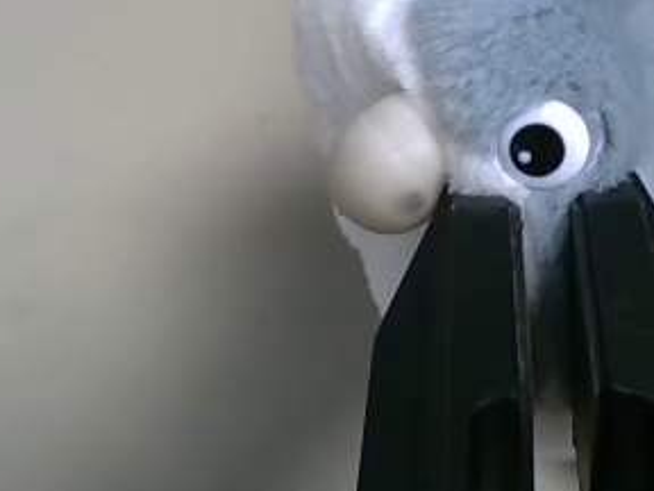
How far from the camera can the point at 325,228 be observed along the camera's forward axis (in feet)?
0.831

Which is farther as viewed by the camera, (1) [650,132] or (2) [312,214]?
(2) [312,214]

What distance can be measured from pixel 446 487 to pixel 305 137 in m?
0.201

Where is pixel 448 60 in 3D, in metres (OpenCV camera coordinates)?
(0.016, -0.024, 0.112)

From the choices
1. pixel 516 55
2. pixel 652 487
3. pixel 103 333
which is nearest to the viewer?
pixel 652 487

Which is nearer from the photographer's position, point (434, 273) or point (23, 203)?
point (434, 273)

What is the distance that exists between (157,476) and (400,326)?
13.3 centimetres

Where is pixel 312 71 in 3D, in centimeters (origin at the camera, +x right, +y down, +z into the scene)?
(-0.2, -2.4, 12.6)

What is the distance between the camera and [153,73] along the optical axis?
275 mm

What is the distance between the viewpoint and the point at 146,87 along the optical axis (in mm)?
272

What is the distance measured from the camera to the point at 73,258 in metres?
0.241

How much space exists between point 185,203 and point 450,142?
0.491 ft

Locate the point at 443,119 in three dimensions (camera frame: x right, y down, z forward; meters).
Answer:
(0.015, -0.016, 0.113)

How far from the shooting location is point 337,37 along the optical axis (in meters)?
0.121

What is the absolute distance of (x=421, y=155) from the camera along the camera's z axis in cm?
11.4

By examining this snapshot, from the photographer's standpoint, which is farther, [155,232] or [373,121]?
[155,232]

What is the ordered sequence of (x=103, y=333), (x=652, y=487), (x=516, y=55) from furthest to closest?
1. (x=103, y=333)
2. (x=516, y=55)
3. (x=652, y=487)

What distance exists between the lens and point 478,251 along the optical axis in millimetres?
103

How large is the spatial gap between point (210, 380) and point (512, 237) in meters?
0.136

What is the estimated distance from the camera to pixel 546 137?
4.33 inches

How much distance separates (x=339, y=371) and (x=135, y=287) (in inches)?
2.19

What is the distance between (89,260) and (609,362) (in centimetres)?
18.1

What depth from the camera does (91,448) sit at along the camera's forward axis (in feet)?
0.712
